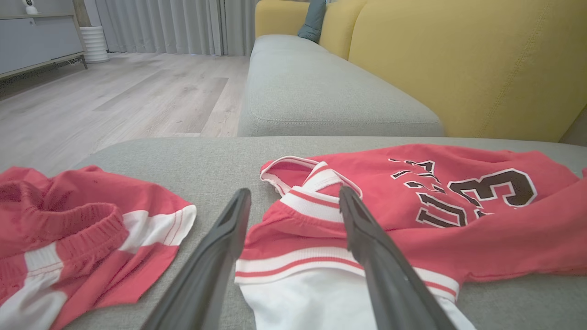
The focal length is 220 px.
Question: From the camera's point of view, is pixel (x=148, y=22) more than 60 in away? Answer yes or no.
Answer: Yes.

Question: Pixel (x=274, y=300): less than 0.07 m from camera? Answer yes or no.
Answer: No.

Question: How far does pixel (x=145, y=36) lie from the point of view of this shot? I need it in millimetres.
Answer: The depth is 2968 mm.

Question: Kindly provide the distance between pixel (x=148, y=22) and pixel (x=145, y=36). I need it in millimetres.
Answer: ~188 mm

